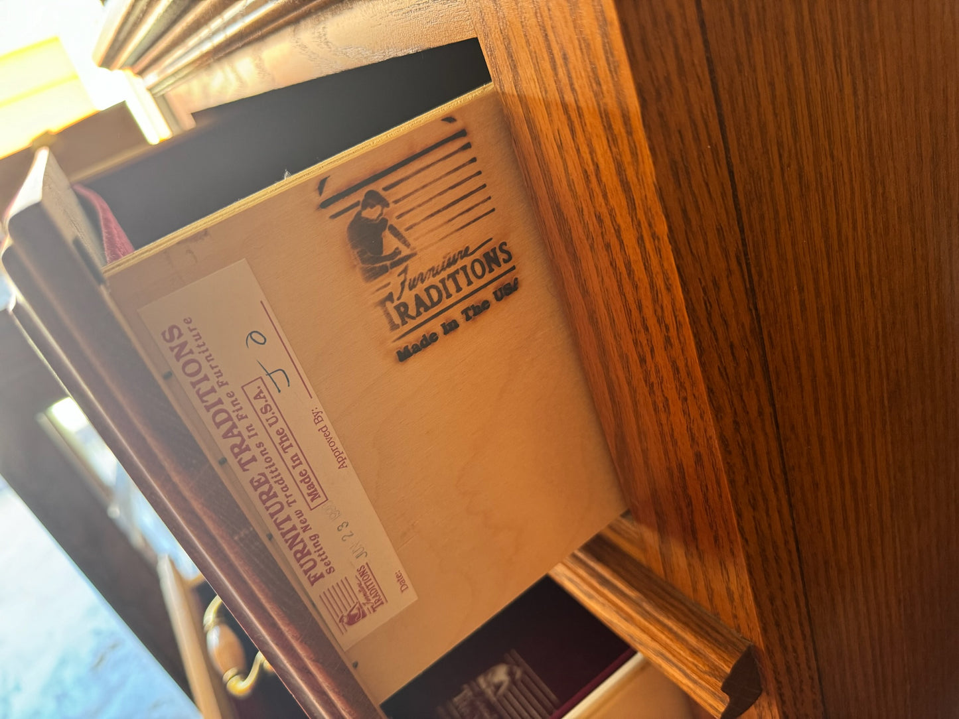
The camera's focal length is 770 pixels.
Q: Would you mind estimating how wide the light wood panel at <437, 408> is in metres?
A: About 0.140 meters
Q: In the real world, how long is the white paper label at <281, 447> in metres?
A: About 0.107 meters
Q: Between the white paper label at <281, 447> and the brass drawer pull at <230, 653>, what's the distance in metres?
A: About 0.264 meters
